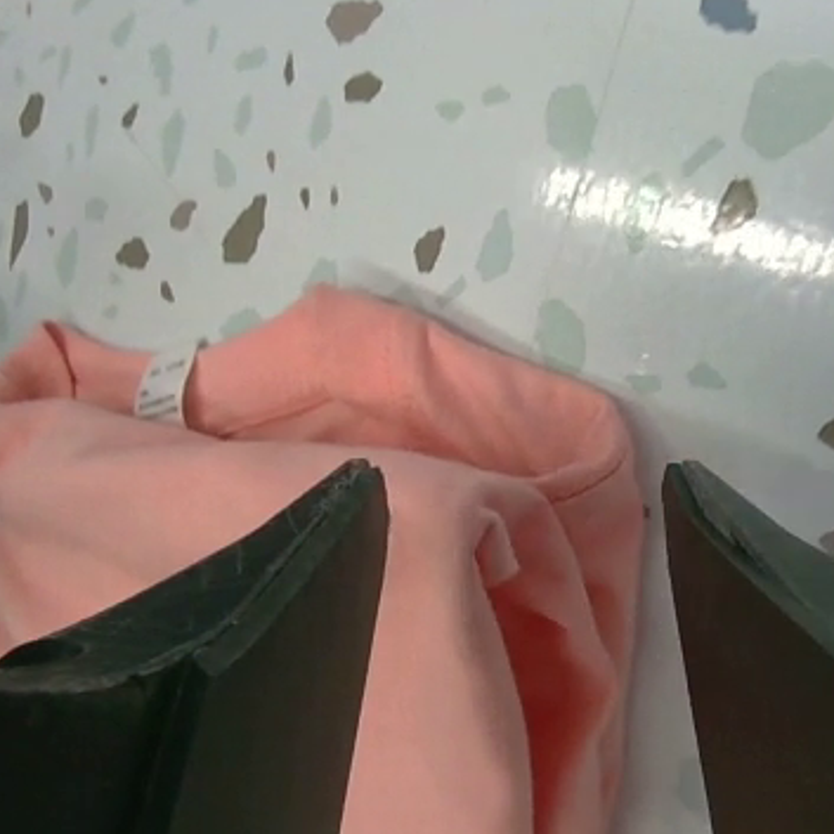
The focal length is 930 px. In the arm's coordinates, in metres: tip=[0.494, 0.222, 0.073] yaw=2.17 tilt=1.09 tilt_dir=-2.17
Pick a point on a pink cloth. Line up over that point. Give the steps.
Pink cloth: at (487, 759)
Where the gripper would land: (679, 476)
Error right in the picture: about -0.015 m
Error up in the picture: about -0.049 m
Picture right, in the arm's axes = (cos(yaw), sin(yaw)) = (cos(2.17), sin(2.17)) = (-0.564, 0.826)
Picture up, in the arm's axes = (-sin(yaw), cos(yaw)) = (-0.826, -0.564)
Move = error right * picture right + error up * picture up = -0.015 * (-0.564, 0.826) + (-0.049) * (-0.826, -0.564) = (0.049, 0.015) m
Goal = tip + move = (0.494, 0.222) + (0.049, 0.015) = (0.543, 0.237) m
Distance to move = sqrt(0.049^2 + 0.015^2) = 0.051 m
Lined up already (within 0.02 m)? 0.051 >= 0.02, so no
